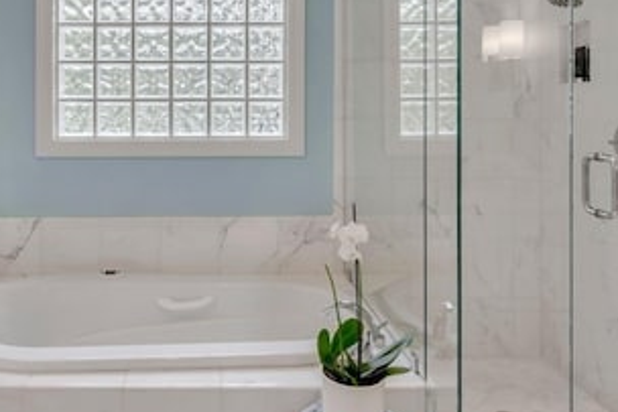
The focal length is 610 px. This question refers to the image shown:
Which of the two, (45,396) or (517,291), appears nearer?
(45,396)

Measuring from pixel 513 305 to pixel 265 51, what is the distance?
1.55m

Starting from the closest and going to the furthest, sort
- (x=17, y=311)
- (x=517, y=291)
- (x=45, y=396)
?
(x=45, y=396) < (x=517, y=291) < (x=17, y=311)

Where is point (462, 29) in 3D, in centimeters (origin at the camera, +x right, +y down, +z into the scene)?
(43, -51, 172)

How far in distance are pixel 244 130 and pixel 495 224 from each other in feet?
4.16

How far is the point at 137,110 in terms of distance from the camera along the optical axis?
2.83 meters

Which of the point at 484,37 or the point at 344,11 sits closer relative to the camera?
the point at 484,37

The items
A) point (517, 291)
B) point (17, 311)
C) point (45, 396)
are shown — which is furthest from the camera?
point (17, 311)

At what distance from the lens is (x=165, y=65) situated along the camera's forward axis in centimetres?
281

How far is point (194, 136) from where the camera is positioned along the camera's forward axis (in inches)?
113

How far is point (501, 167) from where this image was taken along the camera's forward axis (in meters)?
2.10

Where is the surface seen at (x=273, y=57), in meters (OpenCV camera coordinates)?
(-0.17, -0.72, 2.86)

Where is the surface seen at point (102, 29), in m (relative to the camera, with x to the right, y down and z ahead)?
(-0.98, -0.84, 2.75)

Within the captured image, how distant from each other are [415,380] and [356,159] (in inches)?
44.0

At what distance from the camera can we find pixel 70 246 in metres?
2.85

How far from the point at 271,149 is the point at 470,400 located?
146 centimetres

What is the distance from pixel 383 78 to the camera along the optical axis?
2.35 m

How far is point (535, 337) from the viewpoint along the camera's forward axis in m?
2.17

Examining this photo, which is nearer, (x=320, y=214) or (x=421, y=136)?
(x=421, y=136)

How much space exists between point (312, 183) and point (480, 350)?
3.90 feet

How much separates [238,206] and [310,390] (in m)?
1.22

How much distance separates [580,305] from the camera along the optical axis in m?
2.13

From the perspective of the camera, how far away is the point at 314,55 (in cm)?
285
